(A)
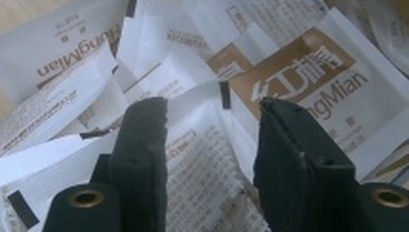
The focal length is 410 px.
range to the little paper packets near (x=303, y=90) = 13.3cm.
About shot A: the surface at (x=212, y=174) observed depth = 12.0cm.
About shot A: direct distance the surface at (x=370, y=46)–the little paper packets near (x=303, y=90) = 3.3cm.
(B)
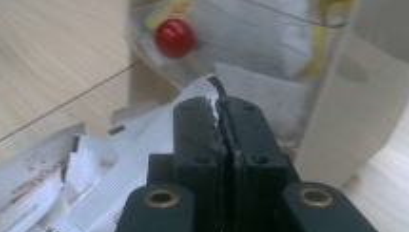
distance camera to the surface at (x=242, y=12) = 16.1cm.
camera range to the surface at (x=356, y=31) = 15.0cm.
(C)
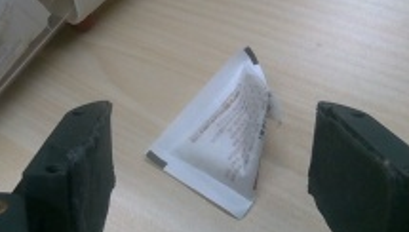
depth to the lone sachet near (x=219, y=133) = 17.8cm.
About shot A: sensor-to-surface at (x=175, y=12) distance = 15.8cm.
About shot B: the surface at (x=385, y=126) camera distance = 28.3cm.
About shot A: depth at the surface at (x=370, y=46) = 14.7cm.
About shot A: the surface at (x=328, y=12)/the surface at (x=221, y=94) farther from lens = The surface at (x=328, y=12).
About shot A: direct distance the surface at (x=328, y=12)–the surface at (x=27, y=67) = 11.2cm.
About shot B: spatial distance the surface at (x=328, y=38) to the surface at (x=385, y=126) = 15.3cm.
